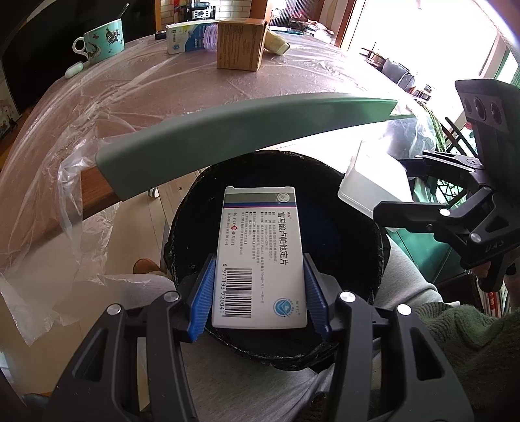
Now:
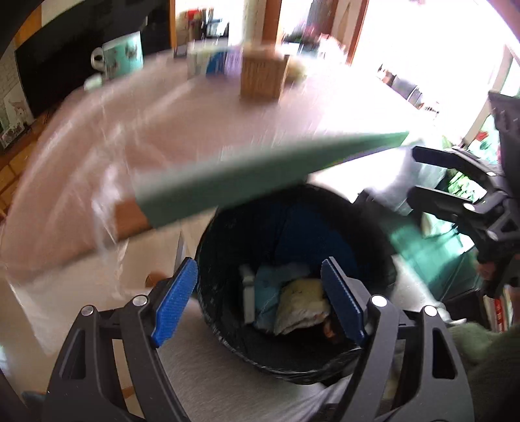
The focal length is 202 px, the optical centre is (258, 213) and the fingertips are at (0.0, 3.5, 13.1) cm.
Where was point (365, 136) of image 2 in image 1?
[346, 96]
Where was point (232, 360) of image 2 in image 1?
[212, 345]
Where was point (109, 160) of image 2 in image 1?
[81, 136]
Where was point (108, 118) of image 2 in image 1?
[85, 98]
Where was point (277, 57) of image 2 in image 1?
[256, 23]
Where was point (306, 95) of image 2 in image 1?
[286, 68]
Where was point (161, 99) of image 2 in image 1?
[138, 76]
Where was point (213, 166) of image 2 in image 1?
[178, 124]
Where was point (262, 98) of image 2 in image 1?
[239, 68]
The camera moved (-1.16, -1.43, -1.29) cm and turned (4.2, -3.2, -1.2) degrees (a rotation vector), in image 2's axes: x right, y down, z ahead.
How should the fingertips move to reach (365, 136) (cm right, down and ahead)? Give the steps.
Match in image 1: (346, 96)
Lens distortion: too large to triangulate
Depth by eye ≈ 15.9 cm
Right of the camera ≈ 10.0 cm
Down from the camera ≈ -7.3 cm
Offset = (right, down, depth) − fingertips = (10.0, -7.3, 15.9) − (0.0, 3.5, 13.1) = (10.0, -10.8, 2.8) cm
Is that point where the fingertips would close? no
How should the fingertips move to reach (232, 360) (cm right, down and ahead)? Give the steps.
Match in image 1: (212, 345)
Lens distortion: too large to triangulate
Depth by eye ≈ 20.5 cm
Right of the camera ≈ -3.3 cm
Down from the camera ≈ 18.8 cm
Offset = (right, down, depth) − fingertips = (-3.3, 18.8, 20.5) − (0.0, 3.5, 13.1) = (-3.3, 15.3, 7.4) cm
Is that point where the fingertips would close? no
